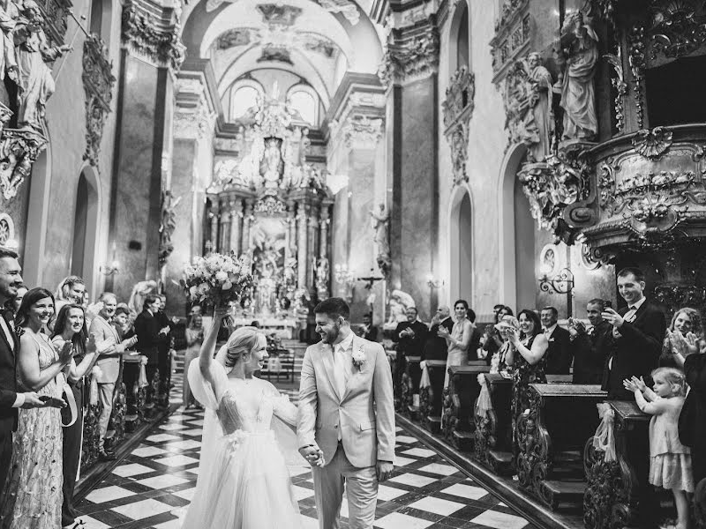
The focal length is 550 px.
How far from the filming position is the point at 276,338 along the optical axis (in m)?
14.2

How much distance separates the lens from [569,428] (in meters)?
4.88

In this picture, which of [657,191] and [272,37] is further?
[272,37]

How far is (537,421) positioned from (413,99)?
11.3 metres

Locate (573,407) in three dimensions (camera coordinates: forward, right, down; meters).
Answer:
(4.80, 1.91, 1.24)

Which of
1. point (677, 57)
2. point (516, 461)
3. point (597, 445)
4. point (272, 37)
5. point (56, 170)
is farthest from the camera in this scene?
point (272, 37)

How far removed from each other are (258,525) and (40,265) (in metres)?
6.91

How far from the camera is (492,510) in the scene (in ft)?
15.1

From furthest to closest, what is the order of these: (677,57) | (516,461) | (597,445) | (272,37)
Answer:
(272,37) → (677,57) → (516,461) → (597,445)

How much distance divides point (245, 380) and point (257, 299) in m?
18.1

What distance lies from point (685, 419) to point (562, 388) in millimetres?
1669

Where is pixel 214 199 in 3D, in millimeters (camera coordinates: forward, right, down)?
(22326, -5690, -2670)

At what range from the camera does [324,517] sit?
9.82 feet

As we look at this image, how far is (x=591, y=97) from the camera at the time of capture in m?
6.97

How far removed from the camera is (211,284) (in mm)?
2792

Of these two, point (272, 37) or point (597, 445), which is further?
point (272, 37)

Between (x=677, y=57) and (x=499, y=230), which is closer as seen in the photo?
(x=677, y=57)

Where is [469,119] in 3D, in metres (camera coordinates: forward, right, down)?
(11.83, 2.51, -3.12)

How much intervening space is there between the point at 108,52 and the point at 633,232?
11291 mm

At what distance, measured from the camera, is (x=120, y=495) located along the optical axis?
15.4ft

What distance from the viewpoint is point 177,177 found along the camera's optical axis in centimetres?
1829

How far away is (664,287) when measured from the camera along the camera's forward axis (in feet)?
19.8

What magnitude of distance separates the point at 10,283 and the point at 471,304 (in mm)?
10332
